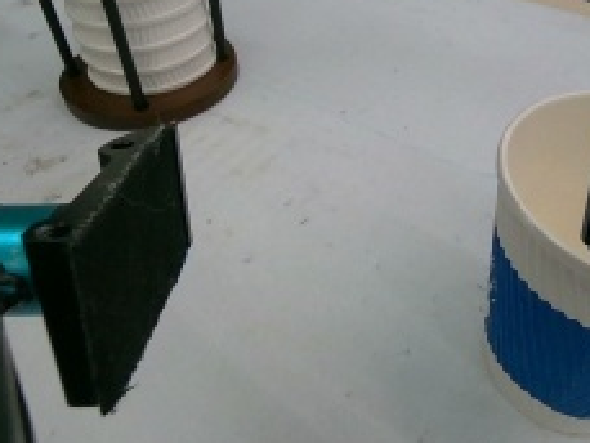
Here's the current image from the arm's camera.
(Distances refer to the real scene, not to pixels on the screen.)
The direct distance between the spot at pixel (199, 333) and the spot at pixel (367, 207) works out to 9.5 centimetres.
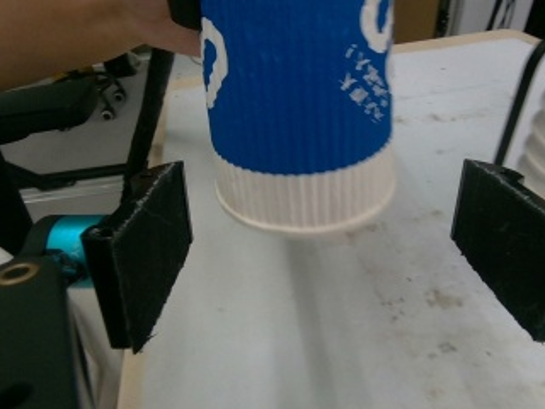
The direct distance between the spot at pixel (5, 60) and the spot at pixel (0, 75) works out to 1.7 centimetres.
